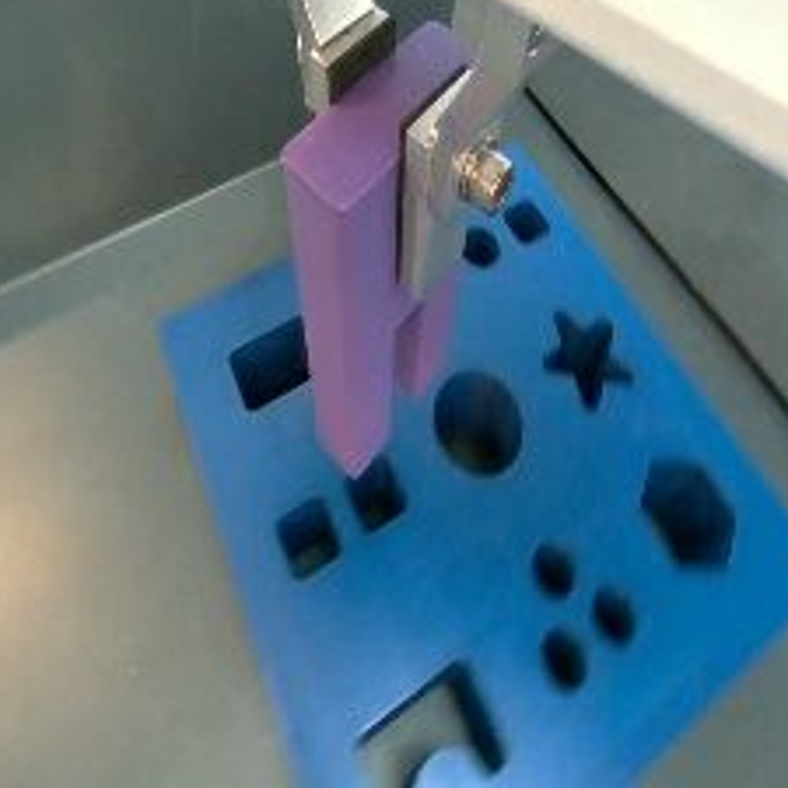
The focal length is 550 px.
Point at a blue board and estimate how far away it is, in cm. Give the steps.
Pixel: (562, 541)
Endpoints: (247, 617), (709, 407)
Size in the image = √((709 - 247)² + (617 - 407)²) = 507 px
True size ≈ 22.8 cm
Distance from the camera = focal length × true size / size in the image = 550 × 22.8 / 507 = 24.7 cm
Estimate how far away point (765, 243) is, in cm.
31.7
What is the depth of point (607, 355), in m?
0.281
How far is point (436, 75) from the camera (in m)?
0.133
